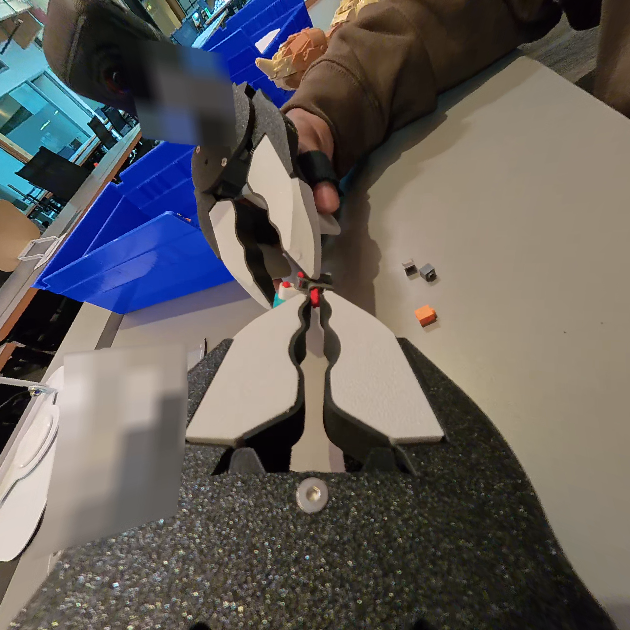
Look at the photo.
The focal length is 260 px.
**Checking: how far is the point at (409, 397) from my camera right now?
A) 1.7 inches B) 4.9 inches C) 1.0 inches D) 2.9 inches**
D) 2.9 inches

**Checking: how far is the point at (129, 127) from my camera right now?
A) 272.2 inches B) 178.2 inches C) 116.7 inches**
B) 178.2 inches

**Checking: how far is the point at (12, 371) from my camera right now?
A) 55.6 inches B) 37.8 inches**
A) 55.6 inches

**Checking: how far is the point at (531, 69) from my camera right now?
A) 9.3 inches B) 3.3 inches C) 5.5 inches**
A) 9.3 inches

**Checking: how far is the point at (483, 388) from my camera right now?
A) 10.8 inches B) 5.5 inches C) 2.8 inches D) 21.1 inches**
B) 5.5 inches

